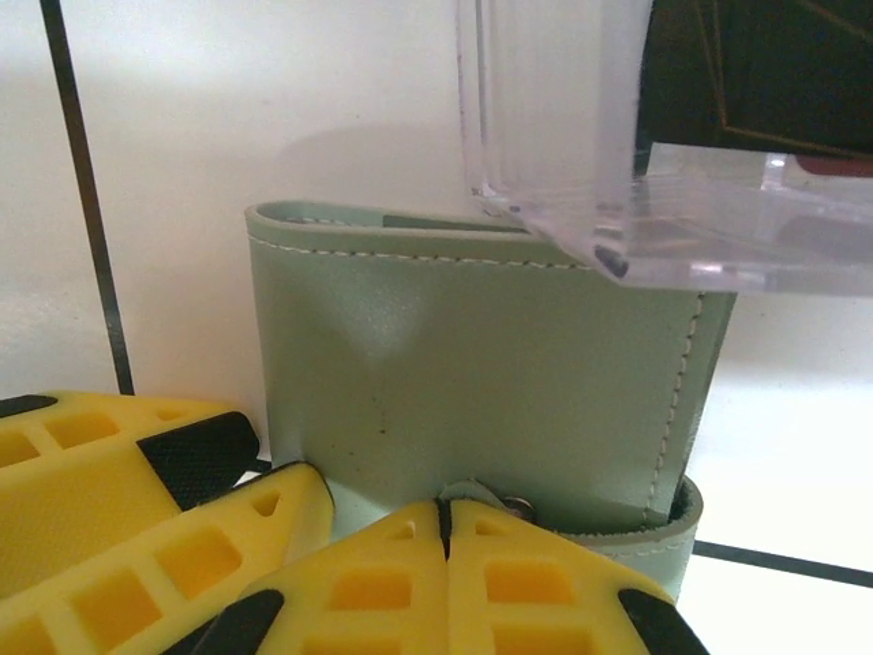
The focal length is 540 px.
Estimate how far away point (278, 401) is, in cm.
9.9
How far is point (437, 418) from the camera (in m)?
0.086
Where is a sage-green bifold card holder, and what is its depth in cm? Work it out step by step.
Position in the image: (444, 351)
Edges: (263, 358), (701, 408)
Size in the image = √((701 − 263)² + (408 − 358)²) = 441 px
True size ≈ 7.2 cm
Distance = focal length × true size / size in the image = 540 × 7.2 / 441 = 8.8 cm
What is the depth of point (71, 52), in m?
0.094
